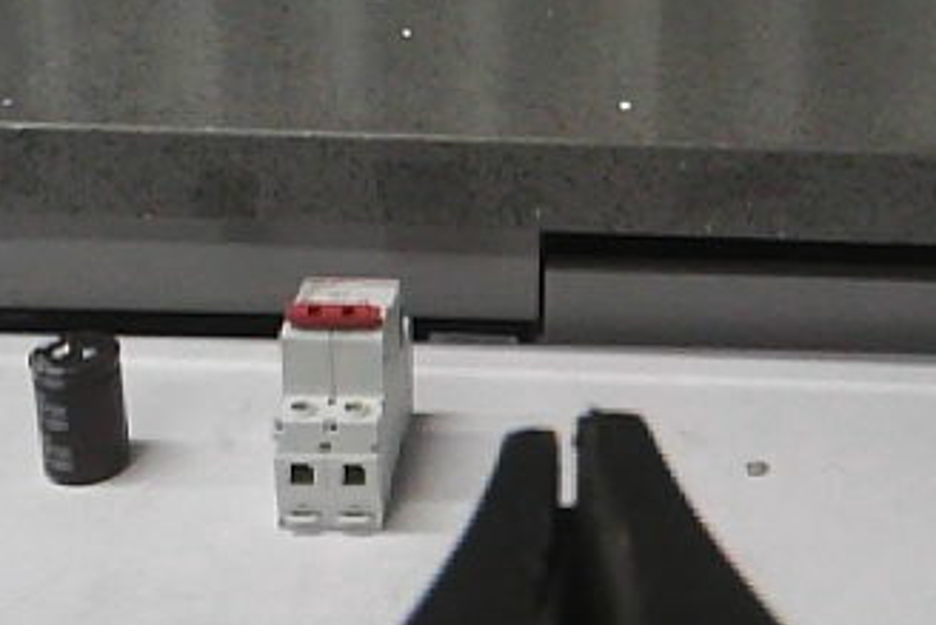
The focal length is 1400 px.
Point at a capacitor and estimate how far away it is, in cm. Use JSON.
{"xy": [72, 366], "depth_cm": 48.2}
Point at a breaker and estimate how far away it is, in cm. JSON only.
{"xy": [346, 338], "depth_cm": 46.6}
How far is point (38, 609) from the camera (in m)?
0.434
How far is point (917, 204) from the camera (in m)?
0.558
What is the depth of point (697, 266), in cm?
59.4
